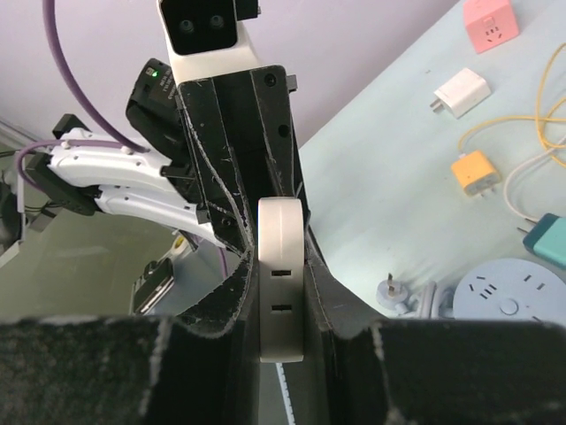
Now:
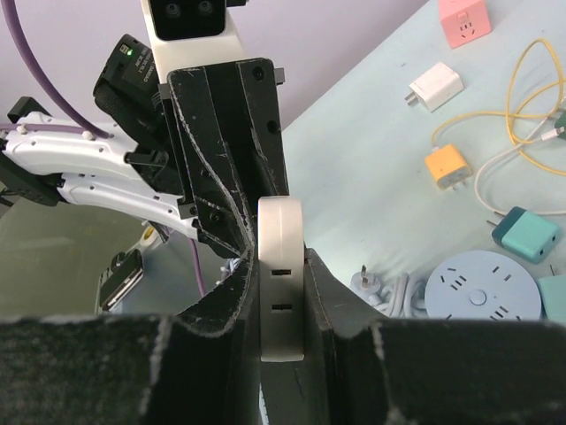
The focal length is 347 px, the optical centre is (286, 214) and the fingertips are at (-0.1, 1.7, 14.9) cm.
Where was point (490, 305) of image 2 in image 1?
[522, 314]
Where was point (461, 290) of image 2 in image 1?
[491, 299]
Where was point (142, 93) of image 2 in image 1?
[167, 110]
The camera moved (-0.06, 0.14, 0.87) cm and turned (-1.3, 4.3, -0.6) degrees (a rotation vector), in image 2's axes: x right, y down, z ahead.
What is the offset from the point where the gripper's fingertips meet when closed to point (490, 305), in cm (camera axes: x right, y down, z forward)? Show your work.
Match in image 1: (522, 314)
Lens distortion: small
Corrected for the turn = (522, 314) rotated by (1.3, -4.3, 0.6) degrees = (483, 303)
Disparity in x = 483 − 490 = -7 px, too small to triangulate
Estimated depth ≈ 32.3 cm
Right of the camera ≈ 19.2 cm
Down from the camera ≈ 8.5 cm
Offset = (right, down, depth) − fingertips = (19.2, 8.5, 32.3) − (-0.1, 1.7, 14.9) = (19.3, 6.8, 17.4) cm
Between the fingers? no
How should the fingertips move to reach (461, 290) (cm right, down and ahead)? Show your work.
Match in image 1: (491, 299)
Lens distortion: small
Corrected for the turn = (491, 299) rotated by (1.3, -4.3, 0.6) degrees = (456, 289)
Disparity in x = 456 − 461 = -5 px, too small to triangulate
Estimated depth ≈ 34.4 cm
Right of the camera ≈ 17.5 cm
Down from the camera ≈ 7.6 cm
Offset = (right, down, depth) − fingertips = (17.5, 7.6, 34.4) − (-0.1, 1.7, 14.9) = (17.6, 5.9, 19.5) cm
Between the fingers? no
